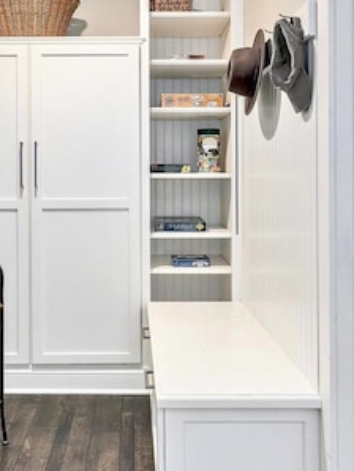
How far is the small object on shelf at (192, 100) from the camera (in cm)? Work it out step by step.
Edges: (159, 100), (225, 100)
Physical span ~ 36.7 cm
Apparent span = 225 - 159 = 66 px
Focal length ~ 520 px
Distance from the camera = focal length * physical span / apparent span = 520 * 36.7 / 66 = 289.2 cm
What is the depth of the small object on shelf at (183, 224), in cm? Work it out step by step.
Edges: (153, 224), (206, 224)
Physical span ~ 31.0 cm
Apparent span = 206 - 153 = 53 px
Distance from the camera = focal length * physical span / apparent span = 520 * 31.0 / 53 = 304.2 cm
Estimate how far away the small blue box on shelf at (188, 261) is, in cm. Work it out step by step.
Edges: (170, 261), (210, 261)
Physical span ~ 23.2 cm
Apparent span = 210 - 170 = 40 px
Distance from the camera = focal length * physical span / apparent span = 520 * 23.2 / 40 = 301.6 cm
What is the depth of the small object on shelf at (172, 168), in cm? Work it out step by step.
Edges: (150, 168), (190, 168)
Physical span ~ 23.4 cm
Apparent span = 190 - 150 = 40 px
Distance from the camera = focal length * physical span / apparent span = 520 * 23.4 / 40 = 304.2 cm
